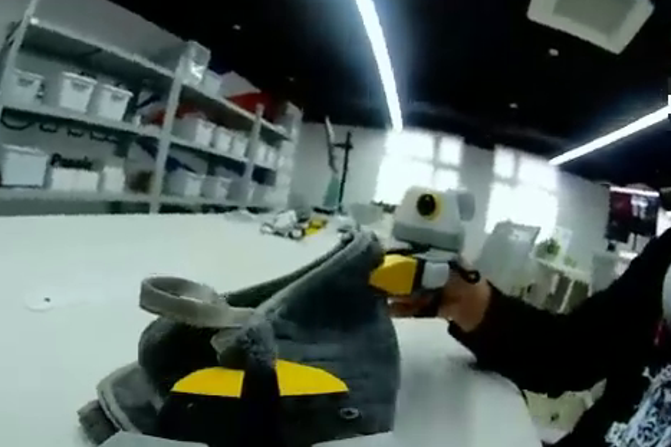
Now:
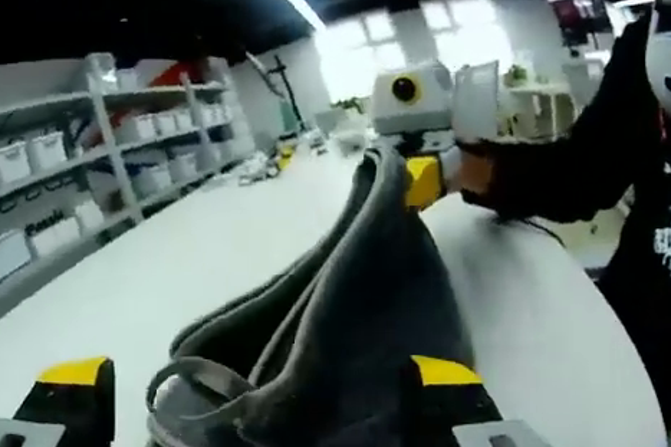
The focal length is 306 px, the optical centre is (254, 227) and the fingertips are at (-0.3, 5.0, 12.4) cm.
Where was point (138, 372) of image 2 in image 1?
[90, 352]
